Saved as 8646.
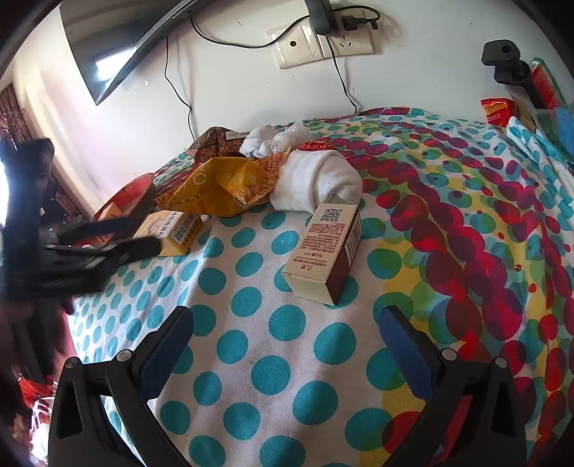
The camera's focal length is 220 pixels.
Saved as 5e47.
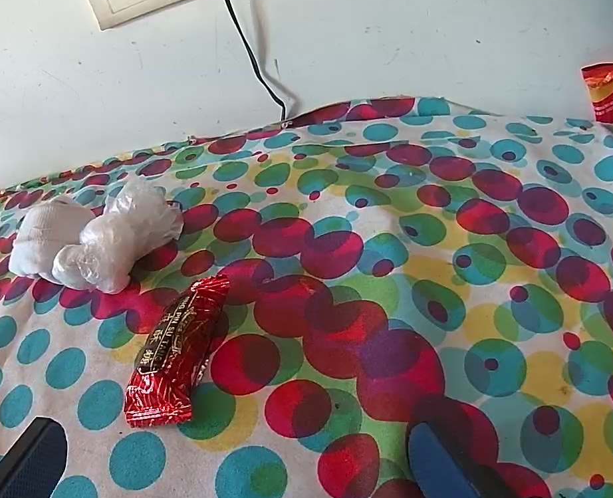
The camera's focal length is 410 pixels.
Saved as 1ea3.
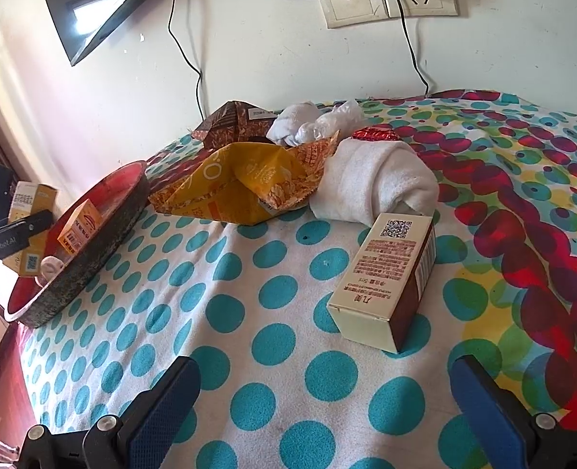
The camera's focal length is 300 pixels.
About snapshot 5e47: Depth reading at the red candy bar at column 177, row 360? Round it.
In camera coordinates, the red candy bar at column 177, row 360 has a depth of 6 inches.
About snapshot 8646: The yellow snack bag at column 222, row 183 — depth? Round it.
The camera sees the yellow snack bag at column 222, row 183 at a depth of 8 inches.
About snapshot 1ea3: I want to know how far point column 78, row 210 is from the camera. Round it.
The camera sees point column 78, row 210 at a depth of 14 inches.
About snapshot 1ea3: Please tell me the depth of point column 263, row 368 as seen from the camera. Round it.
The camera is separated from point column 263, row 368 by 5 inches.
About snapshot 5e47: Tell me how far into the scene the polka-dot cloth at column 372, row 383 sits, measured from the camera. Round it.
The photo places the polka-dot cloth at column 372, row 383 at a depth of 5 inches.
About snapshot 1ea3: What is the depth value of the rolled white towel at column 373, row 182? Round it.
The distance from the camera to the rolled white towel at column 373, row 182 is 6 inches.
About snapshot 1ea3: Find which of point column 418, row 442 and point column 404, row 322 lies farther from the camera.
Given point column 418, row 442 and point column 404, row 322, the farther one from the lens is point column 404, row 322.
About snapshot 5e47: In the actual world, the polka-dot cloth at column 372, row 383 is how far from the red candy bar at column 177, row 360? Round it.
From the polka-dot cloth at column 372, row 383 to the red candy bar at column 177, row 360 it is 3 inches.
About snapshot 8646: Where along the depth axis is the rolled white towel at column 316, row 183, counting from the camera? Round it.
The depth of the rolled white towel at column 316, row 183 is 6 inches.
